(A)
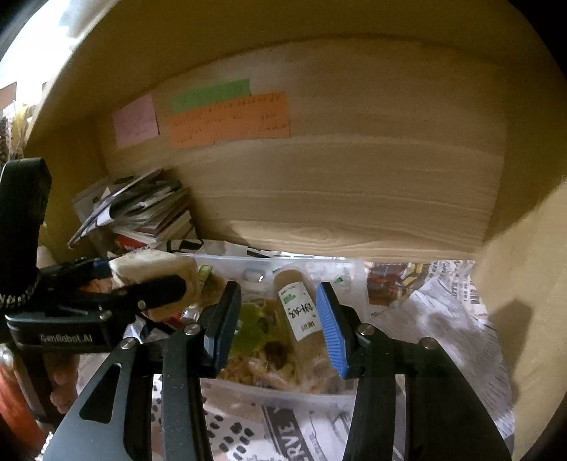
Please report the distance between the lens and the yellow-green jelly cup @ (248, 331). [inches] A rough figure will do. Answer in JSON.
{"value_in": 7}
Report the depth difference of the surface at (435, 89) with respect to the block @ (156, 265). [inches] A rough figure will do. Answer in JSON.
{"value_in": 1}
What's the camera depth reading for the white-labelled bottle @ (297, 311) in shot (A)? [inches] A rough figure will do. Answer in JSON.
{"value_in": 7}
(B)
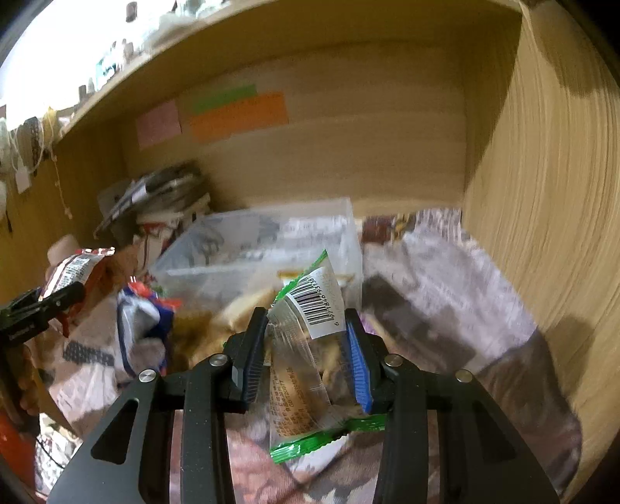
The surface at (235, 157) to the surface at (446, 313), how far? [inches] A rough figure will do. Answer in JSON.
{"value_in": 17}
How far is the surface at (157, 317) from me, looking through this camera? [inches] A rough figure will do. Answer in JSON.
{"value_in": 6}
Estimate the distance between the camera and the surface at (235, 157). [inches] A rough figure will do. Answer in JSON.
{"value_in": 17}
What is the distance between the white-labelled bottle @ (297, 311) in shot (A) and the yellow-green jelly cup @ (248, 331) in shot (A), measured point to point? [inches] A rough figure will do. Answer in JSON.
{"value_in": 2}
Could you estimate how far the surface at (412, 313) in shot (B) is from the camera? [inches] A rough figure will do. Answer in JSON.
{"value_in": 9}
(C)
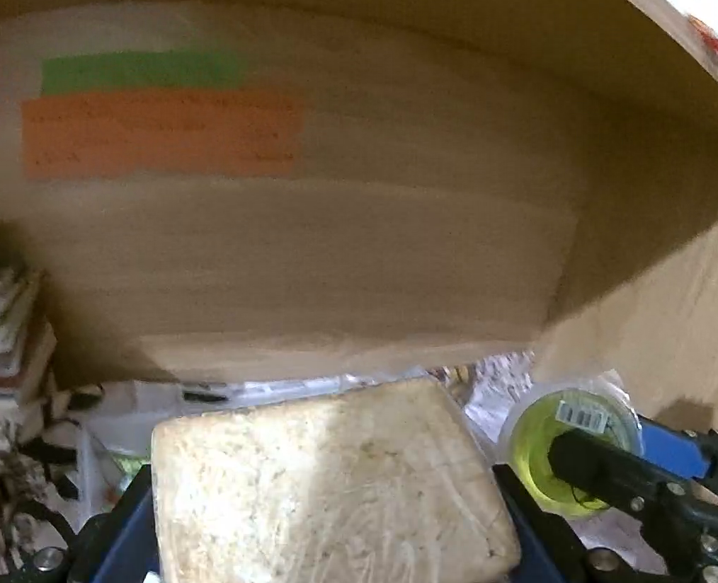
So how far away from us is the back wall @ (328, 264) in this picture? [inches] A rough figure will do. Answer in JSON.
{"value_in": 14}
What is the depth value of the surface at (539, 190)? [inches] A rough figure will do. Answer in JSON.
{"value_in": 16}
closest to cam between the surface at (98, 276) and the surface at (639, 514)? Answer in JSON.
{"value": "surface at (639, 514)"}
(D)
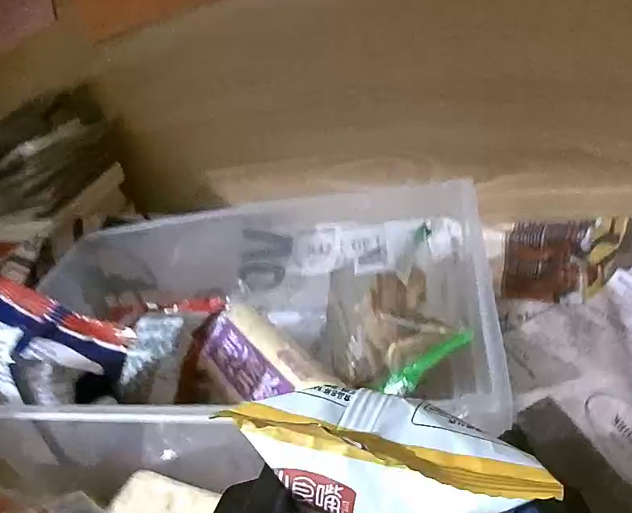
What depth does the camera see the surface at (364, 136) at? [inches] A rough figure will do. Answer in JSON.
{"value_in": 14}
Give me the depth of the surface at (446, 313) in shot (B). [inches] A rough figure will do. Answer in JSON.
{"value_in": 9}
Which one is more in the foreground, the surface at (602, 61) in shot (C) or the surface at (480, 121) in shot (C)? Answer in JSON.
{"value": "surface at (602, 61) in shot (C)"}
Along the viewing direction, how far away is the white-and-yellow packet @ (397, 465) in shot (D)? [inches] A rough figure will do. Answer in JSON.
{"value_in": 3}
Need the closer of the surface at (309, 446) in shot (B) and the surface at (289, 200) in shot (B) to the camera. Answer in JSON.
{"value": "surface at (309, 446) in shot (B)"}
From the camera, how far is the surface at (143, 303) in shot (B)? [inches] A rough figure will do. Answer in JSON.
{"value_in": 6}
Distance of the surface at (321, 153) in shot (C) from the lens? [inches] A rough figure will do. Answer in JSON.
{"value_in": 12}
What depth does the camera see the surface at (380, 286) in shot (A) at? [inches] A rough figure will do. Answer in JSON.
{"value_in": 11}
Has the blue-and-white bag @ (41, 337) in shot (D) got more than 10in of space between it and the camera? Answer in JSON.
{"value": false}
